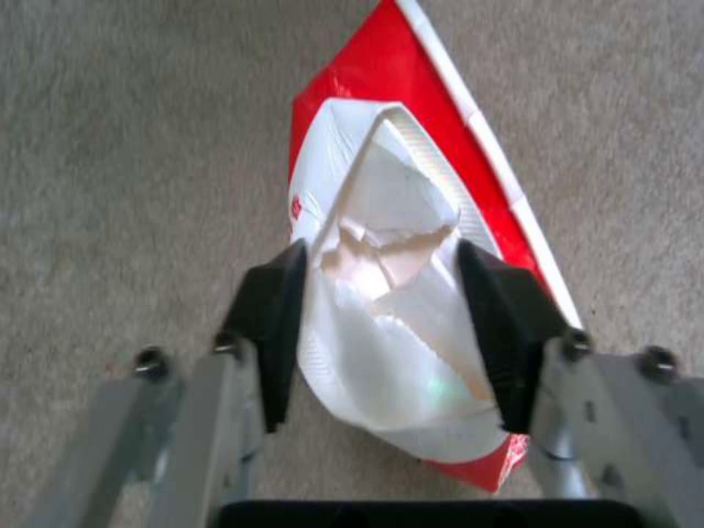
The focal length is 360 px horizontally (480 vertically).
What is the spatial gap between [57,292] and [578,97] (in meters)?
0.244

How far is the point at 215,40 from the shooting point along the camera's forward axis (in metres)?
0.153

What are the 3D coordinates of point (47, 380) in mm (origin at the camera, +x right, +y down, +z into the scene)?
(-125, 36, 144)

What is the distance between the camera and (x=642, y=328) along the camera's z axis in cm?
17.3

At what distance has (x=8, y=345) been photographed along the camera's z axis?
0.467 feet

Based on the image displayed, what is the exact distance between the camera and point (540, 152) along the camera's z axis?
16.9 cm

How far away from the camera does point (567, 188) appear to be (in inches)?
6.70

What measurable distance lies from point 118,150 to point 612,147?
0.228m

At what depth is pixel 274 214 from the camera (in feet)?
0.510

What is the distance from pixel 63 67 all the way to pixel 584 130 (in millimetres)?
235

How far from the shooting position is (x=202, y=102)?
15.2 cm

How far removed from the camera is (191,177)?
151mm

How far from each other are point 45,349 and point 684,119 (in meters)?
0.307

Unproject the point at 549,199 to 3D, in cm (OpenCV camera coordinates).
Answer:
(9.4, -2.2, 16.9)
